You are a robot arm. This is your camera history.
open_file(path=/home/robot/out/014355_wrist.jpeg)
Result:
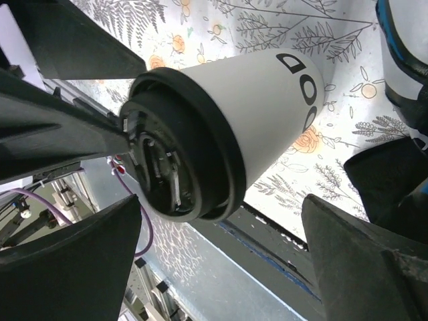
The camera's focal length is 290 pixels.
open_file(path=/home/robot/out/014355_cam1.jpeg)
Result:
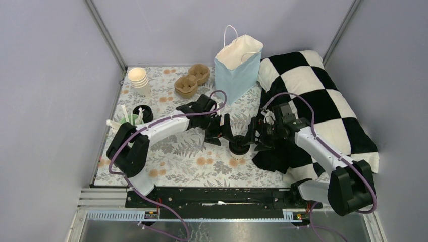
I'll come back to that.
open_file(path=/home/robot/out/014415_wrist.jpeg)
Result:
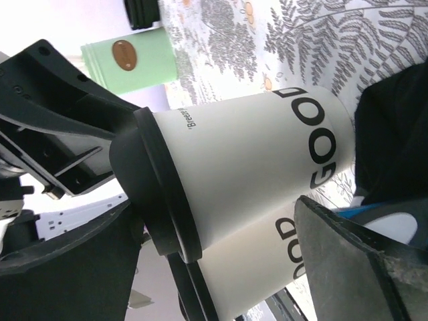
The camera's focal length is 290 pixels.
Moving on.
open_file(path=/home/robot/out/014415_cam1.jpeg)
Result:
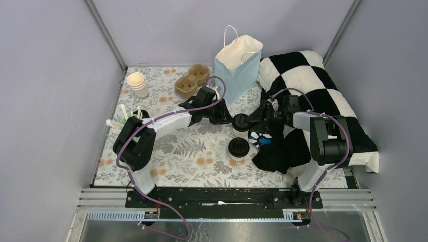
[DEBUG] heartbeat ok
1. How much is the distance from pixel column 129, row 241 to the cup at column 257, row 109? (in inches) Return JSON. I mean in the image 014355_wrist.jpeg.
{"result_in": 3.4}
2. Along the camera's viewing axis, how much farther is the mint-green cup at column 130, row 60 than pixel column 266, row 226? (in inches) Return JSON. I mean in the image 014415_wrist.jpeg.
{"result_in": 11.4}
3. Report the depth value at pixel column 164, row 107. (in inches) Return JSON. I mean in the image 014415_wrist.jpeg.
{"result_in": 34.5}
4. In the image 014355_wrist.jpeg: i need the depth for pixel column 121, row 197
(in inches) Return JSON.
{"result_in": 27.8}
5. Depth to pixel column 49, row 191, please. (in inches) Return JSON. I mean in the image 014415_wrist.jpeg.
{"result_in": 8.8}
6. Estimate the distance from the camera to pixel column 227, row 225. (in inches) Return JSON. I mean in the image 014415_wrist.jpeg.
{"result_in": 5.2}
